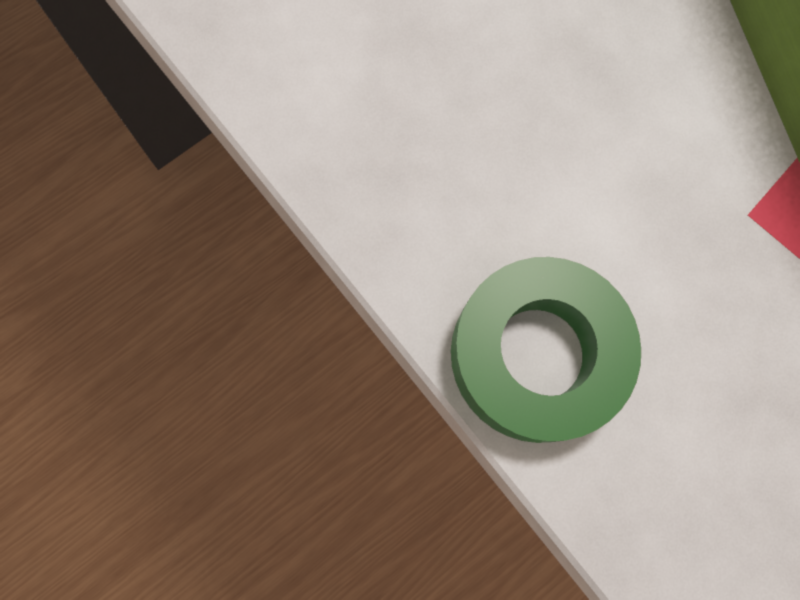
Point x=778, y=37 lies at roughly 283 mm from the camera.
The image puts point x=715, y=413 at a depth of 270 mm.
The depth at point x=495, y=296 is 256 mm.
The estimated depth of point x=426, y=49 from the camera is 295 mm.
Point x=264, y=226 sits 1104 mm from the camera.
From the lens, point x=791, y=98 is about 285 mm away.
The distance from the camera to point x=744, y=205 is 287 mm.
